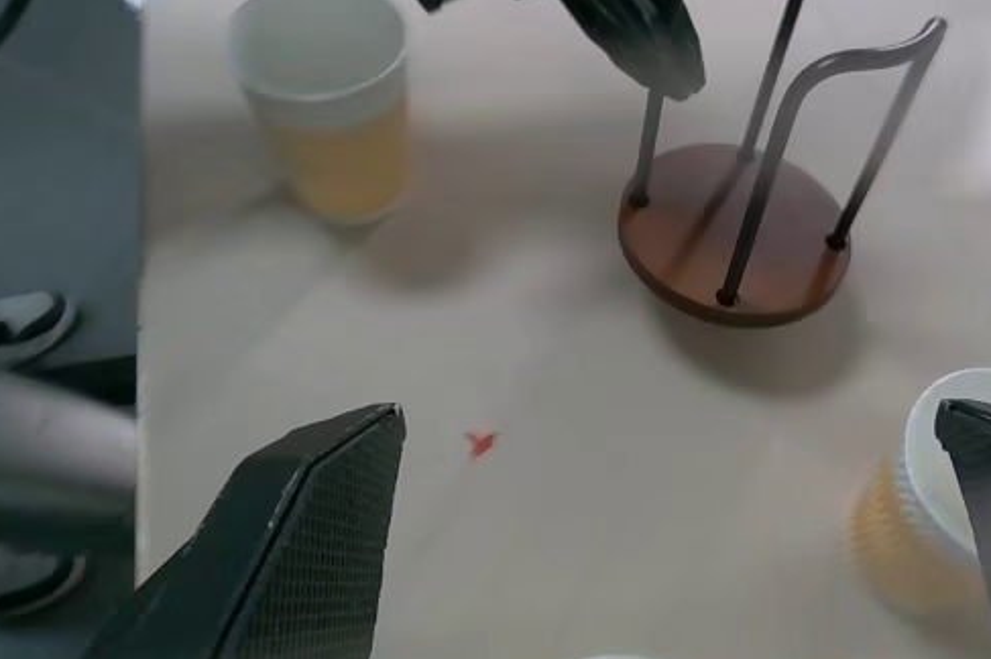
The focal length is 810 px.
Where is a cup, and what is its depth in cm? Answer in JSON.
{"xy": [318, 47], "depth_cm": 35.3}
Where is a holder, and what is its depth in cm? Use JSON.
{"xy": [684, 241], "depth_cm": 38.8}
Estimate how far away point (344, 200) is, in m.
0.37
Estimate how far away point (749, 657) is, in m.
0.30
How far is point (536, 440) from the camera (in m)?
0.34
